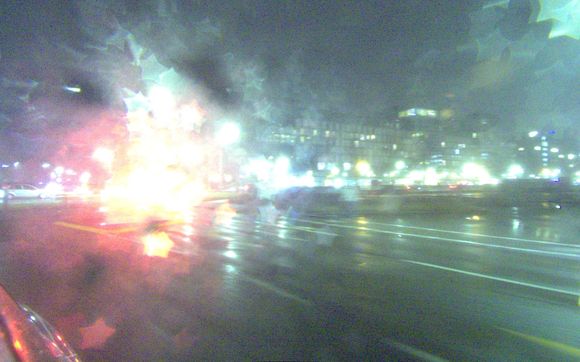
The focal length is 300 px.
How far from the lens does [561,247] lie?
24.3ft

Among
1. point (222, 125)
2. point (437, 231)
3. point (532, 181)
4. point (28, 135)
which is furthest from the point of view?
point (532, 181)

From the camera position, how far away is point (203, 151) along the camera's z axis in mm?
29769

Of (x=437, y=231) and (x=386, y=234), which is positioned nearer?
(x=386, y=234)

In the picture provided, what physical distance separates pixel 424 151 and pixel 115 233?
2649 inches

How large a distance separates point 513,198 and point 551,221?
47.3 ft

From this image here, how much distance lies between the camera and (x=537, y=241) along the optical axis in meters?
8.44

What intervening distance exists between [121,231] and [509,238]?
12437mm

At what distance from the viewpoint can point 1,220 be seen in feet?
42.2

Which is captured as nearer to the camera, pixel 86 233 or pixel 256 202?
pixel 86 233

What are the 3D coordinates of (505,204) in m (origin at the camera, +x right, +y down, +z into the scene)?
(18.10, 1.92, 24.74)

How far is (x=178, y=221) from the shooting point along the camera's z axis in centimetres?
1168

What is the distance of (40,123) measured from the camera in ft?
37.5

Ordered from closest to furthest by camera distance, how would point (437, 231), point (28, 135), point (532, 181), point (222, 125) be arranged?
point (437, 231) < point (28, 135) < point (222, 125) < point (532, 181)

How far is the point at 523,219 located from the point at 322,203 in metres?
10.7

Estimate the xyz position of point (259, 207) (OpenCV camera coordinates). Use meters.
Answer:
(-1.72, 1.76, 19.57)

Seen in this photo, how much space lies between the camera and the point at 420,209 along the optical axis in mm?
17297

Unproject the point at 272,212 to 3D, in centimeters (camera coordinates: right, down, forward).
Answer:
(-69, 172, 1651)

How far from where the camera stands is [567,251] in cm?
696

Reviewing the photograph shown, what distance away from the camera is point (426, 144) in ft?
218

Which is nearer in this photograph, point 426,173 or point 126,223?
point 126,223

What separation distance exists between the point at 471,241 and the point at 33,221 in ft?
52.0

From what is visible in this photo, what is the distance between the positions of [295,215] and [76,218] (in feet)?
30.7
